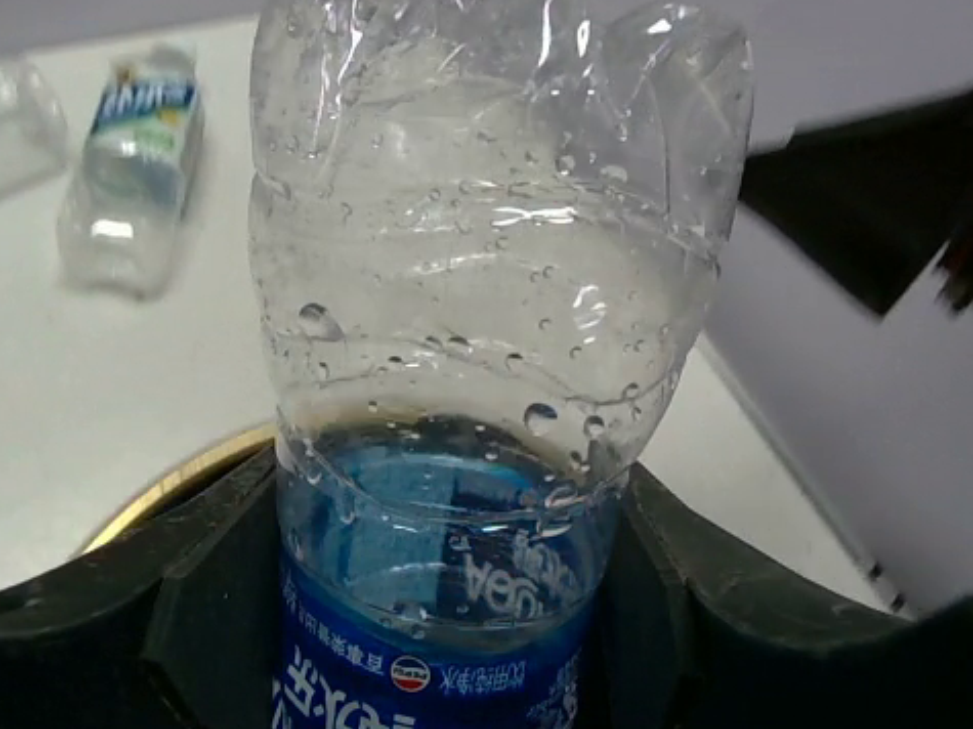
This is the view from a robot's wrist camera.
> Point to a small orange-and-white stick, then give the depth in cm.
I can't see the small orange-and-white stick here.
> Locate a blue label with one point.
<445, 486>
